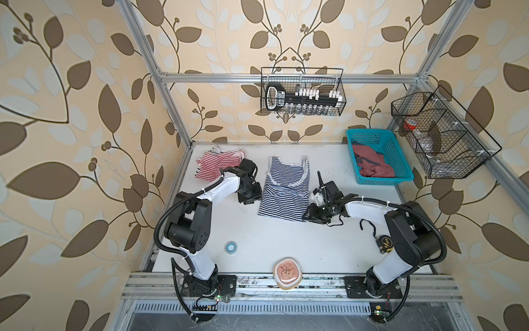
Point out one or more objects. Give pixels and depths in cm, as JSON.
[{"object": "black socket tool set", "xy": [304, 101], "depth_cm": 85.4}, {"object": "aluminium frame", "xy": [164, 79], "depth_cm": 92.9}, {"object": "pink round dish", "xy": [287, 272], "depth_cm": 76.0}, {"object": "teal plastic laundry basket", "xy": [378, 158], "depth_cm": 113.1}, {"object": "blue tape roll", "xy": [231, 247], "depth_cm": 85.1}, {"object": "red capped plastic bottle", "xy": [410, 124], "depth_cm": 89.9}]
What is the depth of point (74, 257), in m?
0.576
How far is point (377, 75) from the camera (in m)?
0.933
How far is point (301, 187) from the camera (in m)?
1.032
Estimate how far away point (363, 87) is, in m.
0.980
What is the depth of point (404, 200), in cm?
104.0
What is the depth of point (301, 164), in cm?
111.4
